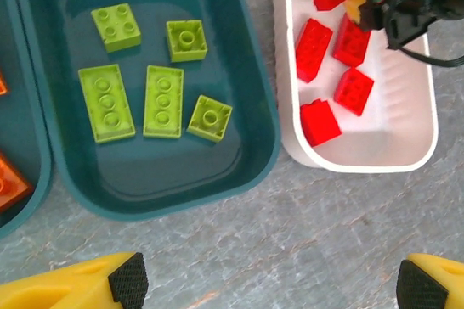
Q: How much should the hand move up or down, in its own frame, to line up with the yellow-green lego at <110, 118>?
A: 3.2cm down
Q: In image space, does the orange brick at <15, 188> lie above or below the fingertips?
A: Above
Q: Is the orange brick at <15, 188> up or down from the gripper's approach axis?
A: Down
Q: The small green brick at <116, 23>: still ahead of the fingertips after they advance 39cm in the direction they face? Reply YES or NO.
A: NO
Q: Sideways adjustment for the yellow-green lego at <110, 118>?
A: 13.9cm to the left
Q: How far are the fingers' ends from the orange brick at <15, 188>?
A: 23.7cm
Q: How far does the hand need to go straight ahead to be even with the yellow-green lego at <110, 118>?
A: 19.6cm
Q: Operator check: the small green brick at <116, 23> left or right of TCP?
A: Left
